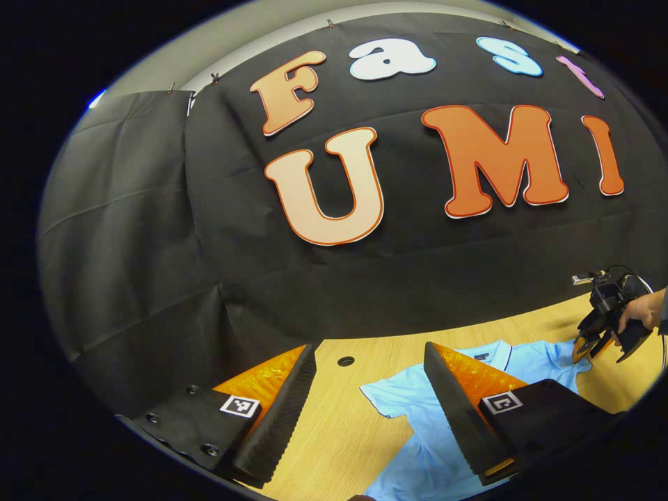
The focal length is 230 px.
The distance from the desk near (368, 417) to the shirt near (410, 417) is 88mm.
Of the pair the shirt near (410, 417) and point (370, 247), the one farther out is point (370, 247).
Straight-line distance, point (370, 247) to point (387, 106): 422mm.
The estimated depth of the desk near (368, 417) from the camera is 331mm.
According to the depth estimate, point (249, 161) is 642mm from the camera.
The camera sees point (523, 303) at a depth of 466mm.
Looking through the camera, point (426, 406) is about 312mm away.
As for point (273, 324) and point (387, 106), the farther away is point (273, 324).
